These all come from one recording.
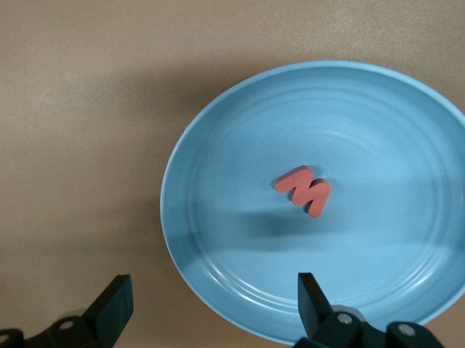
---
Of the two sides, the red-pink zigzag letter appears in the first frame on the right.
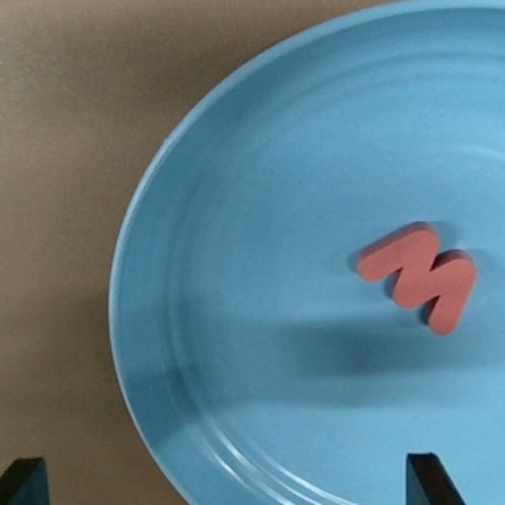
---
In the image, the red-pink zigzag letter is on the right.
